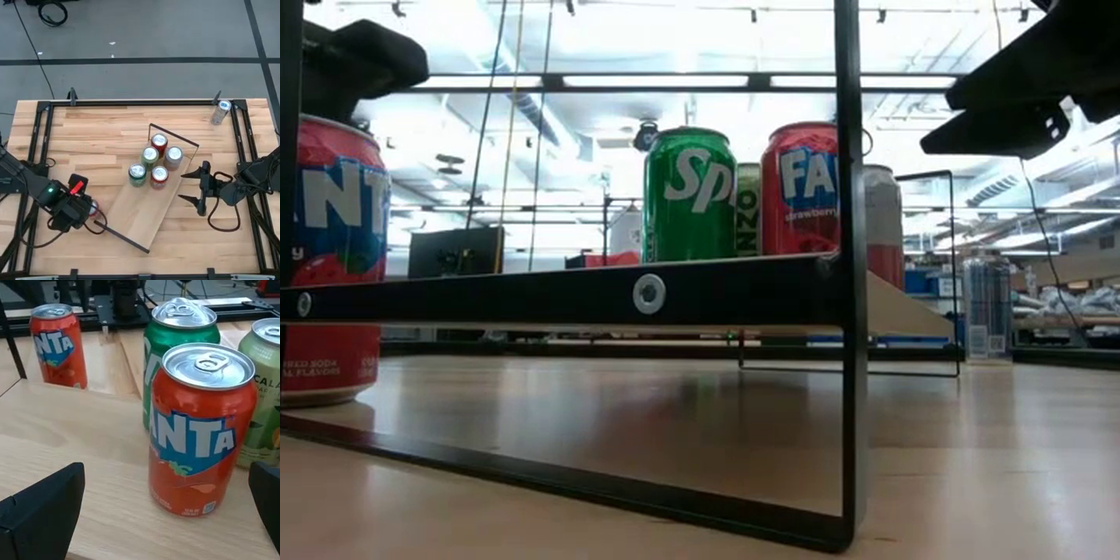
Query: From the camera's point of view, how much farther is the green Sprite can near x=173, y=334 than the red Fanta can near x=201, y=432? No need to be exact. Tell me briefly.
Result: Around 0.05 metres deeper.
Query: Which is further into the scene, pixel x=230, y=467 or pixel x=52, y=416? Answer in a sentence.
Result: That would be pixel x=52, y=416.
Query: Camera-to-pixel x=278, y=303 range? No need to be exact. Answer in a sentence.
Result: Pixel x=278, y=303 sits about 3.33 metres away.
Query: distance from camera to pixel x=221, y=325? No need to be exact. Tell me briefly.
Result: Maybe 0.67 metres.
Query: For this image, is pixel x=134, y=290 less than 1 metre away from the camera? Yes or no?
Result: yes
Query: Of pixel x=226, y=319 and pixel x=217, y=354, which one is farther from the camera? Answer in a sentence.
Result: It would be pixel x=226, y=319.
